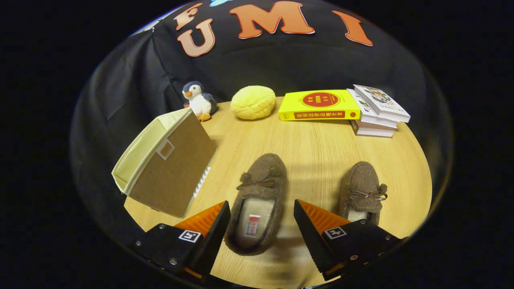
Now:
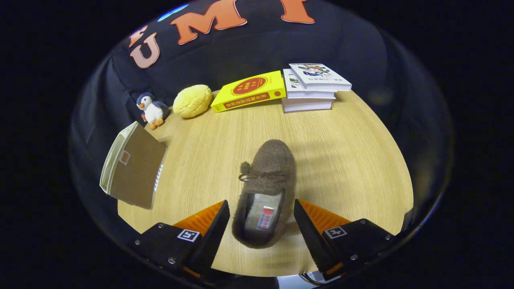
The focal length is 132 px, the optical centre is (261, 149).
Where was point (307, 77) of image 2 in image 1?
[379, 103]
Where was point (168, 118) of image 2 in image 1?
[216, 115]
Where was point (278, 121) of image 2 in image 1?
[352, 142]
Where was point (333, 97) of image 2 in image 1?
[396, 127]
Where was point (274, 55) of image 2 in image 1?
[336, 71]
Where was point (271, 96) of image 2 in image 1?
[346, 116]
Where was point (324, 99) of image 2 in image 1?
[389, 128]
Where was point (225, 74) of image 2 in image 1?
[286, 81]
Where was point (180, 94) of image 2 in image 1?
[243, 91]
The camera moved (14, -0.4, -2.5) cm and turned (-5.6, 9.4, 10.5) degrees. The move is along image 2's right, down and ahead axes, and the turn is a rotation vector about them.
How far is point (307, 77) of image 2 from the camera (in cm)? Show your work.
Match in image 1: (379, 103)
Lens distortion: too large to triangulate
Depth ≈ 30.8 cm
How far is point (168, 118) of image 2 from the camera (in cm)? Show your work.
Match in image 1: (216, 115)
Lens distortion: too large to triangulate
Depth ≈ 53.2 cm
